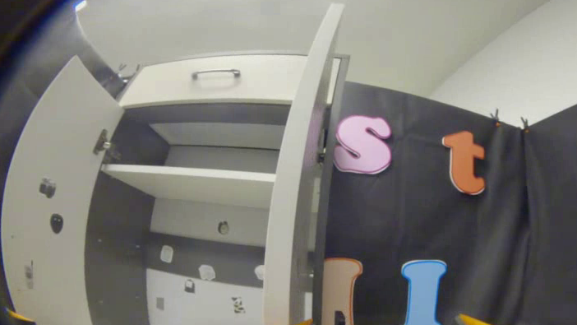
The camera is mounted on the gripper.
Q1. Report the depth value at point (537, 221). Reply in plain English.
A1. From the lens, point (537, 221) is about 56.3 centimeters away.

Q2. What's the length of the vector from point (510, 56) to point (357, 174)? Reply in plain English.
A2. The straight-line distance between point (510, 56) and point (357, 174) is 125.8 centimeters.

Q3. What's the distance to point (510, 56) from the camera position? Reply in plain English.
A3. Measured from the camera, point (510, 56) is 99.8 centimeters away.

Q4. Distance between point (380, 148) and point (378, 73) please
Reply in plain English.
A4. From point (380, 148) to point (378, 73) it is 135.2 centimeters.

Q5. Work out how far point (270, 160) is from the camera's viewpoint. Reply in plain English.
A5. The scene depth at point (270, 160) is 73.5 centimeters.

